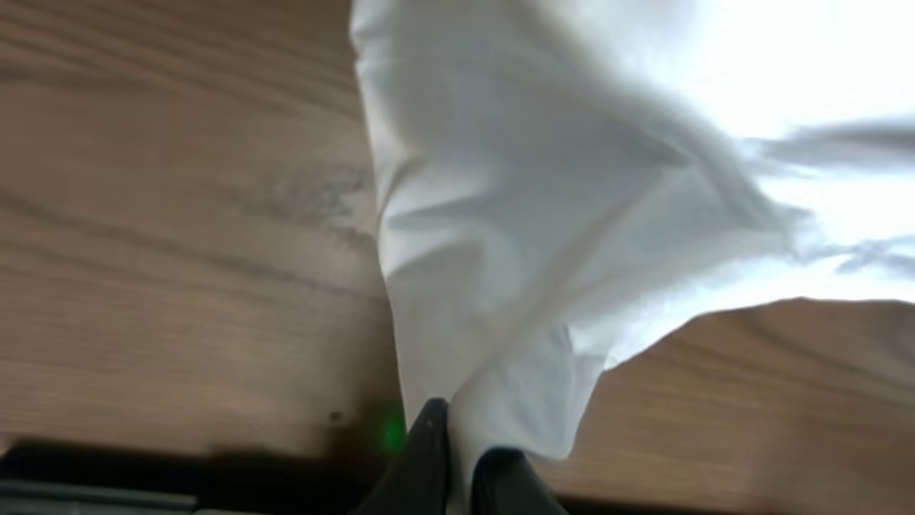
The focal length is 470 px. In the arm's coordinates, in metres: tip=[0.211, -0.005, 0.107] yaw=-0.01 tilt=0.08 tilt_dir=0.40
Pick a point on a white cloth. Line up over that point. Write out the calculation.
White cloth: pixel (644, 152)
Where the gripper would land: (440, 224)
Offset right in the picture: about 0.089 m
Offset up in the picture: about 0.030 m
Picture right, in the arm's axes = (cos(yaw), sin(yaw)) = (cos(-0.01), sin(-0.01)) = (1.000, -0.010)
Picture up, in the arm's axes = (-sin(yaw), cos(yaw)) = (0.010, 1.000)
Move = offset right * picture right + offset up * picture up = 0.089 * (1.000, -0.010) + 0.030 * (0.010, 1.000) = (0.089, 0.029) m
Goal = tip + move = (0.211, -0.005) + (0.089, 0.029) = (0.300, 0.024) m
Distance to move = sqrt(0.089^2 + 0.029^2) = 0.094 m
Already lined up (within 0.02 m)? 0.094 >= 0.02, so no
